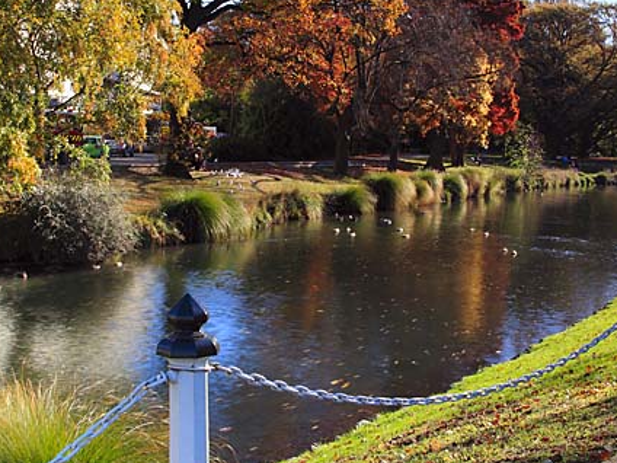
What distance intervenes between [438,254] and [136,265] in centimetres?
797

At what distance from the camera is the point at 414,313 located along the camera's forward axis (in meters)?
14.9

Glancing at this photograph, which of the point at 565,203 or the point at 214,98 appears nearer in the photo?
the point at 565,203

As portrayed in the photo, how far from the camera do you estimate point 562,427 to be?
6097 millimetres

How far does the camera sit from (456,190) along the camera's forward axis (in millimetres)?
39265

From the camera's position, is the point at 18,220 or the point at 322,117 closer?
the point at 18,220

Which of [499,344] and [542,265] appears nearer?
[499,344]

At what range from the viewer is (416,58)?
37994 mm

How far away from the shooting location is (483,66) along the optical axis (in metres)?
42.4

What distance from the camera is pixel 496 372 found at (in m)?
10.4

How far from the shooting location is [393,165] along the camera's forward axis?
41851mm

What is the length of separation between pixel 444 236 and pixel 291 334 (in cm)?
1360

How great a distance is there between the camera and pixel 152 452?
5990 millimetres

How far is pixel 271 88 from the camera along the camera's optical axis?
45.3 m

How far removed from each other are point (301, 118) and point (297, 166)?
865 centimetres

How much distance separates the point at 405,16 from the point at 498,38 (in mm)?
11073

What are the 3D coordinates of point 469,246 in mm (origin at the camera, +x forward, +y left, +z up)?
(23820, -4611, -427)

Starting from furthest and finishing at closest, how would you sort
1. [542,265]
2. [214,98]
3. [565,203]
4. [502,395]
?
[214,98] → [565,203] → [542,265] → [502,395]

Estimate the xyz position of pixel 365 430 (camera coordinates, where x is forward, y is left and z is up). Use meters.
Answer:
(8.29, -0.57, -1.93)

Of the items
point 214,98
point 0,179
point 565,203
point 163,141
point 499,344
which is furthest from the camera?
point 214,98

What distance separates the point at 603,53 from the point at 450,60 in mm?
31818

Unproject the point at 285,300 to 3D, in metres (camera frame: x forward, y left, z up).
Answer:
(15.91, 0.42, -1.29)

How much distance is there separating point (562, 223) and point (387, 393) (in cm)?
2233
